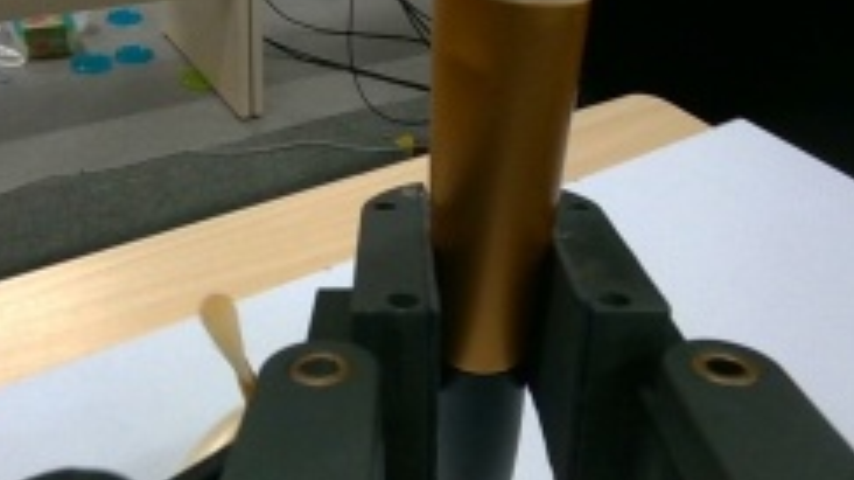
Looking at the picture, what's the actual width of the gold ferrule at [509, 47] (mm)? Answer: 14 millimetres wide.
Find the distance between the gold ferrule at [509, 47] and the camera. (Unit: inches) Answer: Estimated at 3.0 inches.
